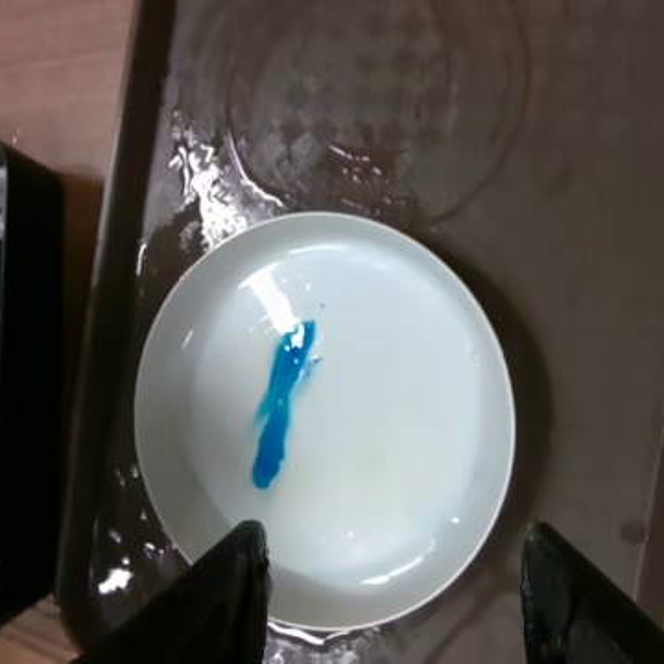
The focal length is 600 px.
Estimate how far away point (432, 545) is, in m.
0.264
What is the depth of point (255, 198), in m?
0.303
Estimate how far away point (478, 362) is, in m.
0.260
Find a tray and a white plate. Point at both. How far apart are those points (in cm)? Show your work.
Tray: at (530, 130), depth ≈ 26.2 cm
White plate: at (377, 504), depth ≈ 27.4 cm
Difference across the image ≈ 18.1 cm
Depth difference = 27.4 - 26.2 = 1.2 cm
Distance = √(difference across the image² + depth difference²) = √(18.1² + 1.2²) = 18.1 cm
